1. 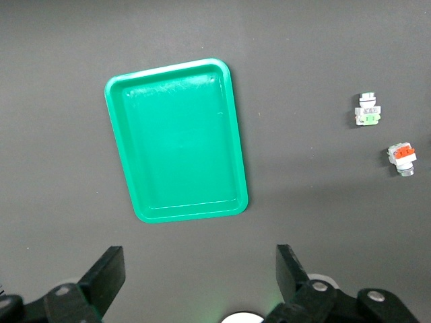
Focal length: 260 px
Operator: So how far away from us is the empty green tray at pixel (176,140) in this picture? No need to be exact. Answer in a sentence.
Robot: In camera coordinates, the empty green tray at pixel (176,140) has a depth of 23 inches.
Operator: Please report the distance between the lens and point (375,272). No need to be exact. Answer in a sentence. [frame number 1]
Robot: Looking through the camera, point (375,272) is about 24 inches away.
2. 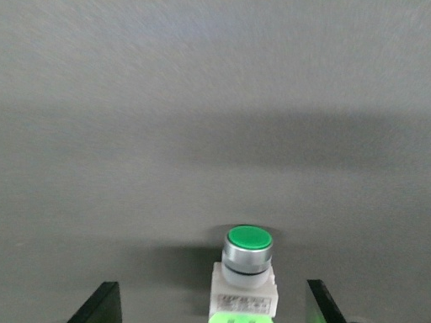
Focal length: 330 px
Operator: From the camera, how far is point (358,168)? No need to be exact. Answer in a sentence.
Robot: Point (358,168) appears at a camera distance of 7 inches.
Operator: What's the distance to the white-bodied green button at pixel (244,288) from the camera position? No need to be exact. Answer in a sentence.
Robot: Looking through the camera, the white-bodied green button at pixel (244,288) is about 7 inches away.
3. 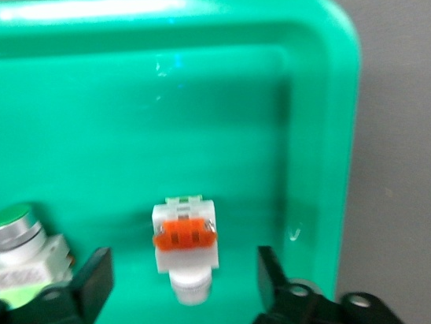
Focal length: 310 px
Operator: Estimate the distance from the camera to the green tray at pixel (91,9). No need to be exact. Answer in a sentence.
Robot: Relative to the camera, the green tray at pixel (91,9) sits at a depth of 5 inches.
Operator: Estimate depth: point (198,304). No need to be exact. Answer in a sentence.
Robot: Looking through the camera, point (198,304) is about 9 inches away.
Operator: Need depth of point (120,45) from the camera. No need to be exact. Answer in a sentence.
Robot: The camera is separated from point (120,45) by 6 inches.
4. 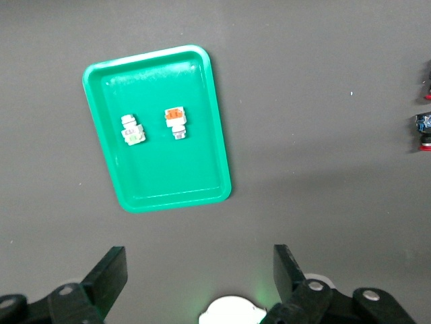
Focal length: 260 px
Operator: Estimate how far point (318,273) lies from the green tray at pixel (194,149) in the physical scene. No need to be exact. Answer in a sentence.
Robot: From the green tray at pixel (194,149) to point (318,273) it is 17 inches.
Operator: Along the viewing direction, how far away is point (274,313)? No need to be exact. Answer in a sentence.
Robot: Seen from the camera, point (274,313) lies at a depth of 3 inches.
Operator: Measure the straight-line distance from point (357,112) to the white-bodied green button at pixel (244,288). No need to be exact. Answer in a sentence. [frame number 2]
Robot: The real-world distance between point (357,112) and the white-bodied green button at pixel (244,288) is approximately 5 inches.
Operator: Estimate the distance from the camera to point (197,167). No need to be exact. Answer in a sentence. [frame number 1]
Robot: Point (197,167) has a depth from the camera of 23 inches.
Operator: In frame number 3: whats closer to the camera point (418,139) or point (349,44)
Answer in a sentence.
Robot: Of the two, point (418,139) and point (349,44), the one nearest the camera is point (349,44).
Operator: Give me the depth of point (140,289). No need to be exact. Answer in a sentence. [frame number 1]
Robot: The z-distance from the camera to point (140,289) is 28 inches.
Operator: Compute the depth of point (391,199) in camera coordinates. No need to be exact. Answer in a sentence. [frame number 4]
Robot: Along the camera's viewing axis, point (391,199) is 23 inches out.
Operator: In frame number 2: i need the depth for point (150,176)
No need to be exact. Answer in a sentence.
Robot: Seen from the camera, point (150,176) lies at a depth of 7 inches.
